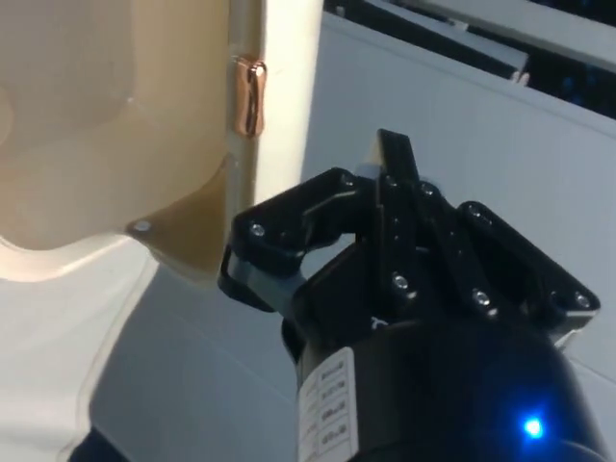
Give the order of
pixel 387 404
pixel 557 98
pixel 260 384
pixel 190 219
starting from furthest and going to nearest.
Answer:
1. pixel 260 384
2. pixel 557 98
3. pixel 190 219
4. pixel 387 404

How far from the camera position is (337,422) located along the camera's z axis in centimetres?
11.2

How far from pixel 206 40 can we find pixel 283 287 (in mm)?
408

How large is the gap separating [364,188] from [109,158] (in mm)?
417

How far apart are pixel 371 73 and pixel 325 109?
0.097m

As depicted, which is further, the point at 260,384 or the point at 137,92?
the point at 260,384

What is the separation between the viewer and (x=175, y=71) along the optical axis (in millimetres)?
537

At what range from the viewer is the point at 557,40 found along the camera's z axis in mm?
778

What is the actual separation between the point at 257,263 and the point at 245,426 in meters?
1.284

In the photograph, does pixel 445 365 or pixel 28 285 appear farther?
pixel 28 285

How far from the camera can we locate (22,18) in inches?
17.99

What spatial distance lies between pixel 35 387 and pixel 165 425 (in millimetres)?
854

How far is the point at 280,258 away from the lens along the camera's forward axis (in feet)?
0.511

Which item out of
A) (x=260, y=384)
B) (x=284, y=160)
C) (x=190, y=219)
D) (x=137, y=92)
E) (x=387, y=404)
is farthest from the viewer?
(x=260, y=384)

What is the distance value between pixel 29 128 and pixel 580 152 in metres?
0.685

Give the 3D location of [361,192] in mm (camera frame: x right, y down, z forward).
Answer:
(16, -15, 181)

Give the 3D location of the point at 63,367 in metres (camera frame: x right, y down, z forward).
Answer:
(-0.278, 0.142, 0.665)

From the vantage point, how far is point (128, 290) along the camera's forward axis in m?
0.690

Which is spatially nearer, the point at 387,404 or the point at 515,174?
the point at 387,404

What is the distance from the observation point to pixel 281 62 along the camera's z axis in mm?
316

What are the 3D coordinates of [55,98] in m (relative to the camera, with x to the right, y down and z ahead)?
(-0.218, -0.122, 0.506)

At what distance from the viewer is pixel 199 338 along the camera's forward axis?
1.283 meters

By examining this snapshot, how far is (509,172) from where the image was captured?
86.5 centimetres
